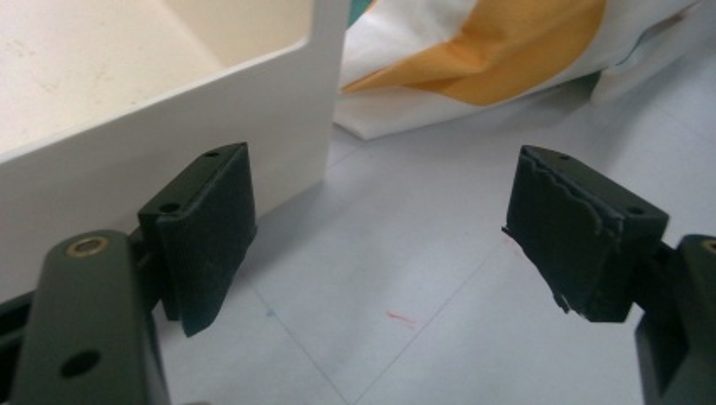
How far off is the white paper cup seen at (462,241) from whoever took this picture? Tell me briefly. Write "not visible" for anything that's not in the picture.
not visible
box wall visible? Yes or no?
yes
